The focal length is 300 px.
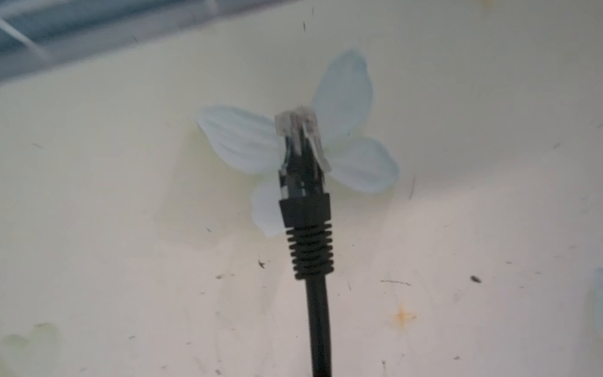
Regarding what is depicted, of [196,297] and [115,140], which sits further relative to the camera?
[115,140]

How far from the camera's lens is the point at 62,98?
0.198 m

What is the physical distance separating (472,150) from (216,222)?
15.5 cm

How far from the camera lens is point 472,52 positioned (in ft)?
0.615

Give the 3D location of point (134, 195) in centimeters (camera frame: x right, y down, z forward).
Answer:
(-9.6, 0.5, 18.3)

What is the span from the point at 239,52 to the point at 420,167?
127mm

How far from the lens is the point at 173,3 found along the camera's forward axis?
0.701 ft

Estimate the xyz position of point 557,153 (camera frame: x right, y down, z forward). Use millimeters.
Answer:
(151, -19, 173)

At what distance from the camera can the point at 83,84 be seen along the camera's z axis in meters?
0.199

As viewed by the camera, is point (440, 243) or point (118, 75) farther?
point (118, 75)

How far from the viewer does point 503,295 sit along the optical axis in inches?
6.29

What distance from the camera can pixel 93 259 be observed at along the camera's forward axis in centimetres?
17.8

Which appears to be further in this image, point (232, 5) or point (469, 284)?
point (232, 5)

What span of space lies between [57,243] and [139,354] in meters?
0.076

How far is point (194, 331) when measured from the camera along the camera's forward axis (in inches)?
6.55

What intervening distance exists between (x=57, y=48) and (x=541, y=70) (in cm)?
29.6

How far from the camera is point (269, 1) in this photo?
207 mm
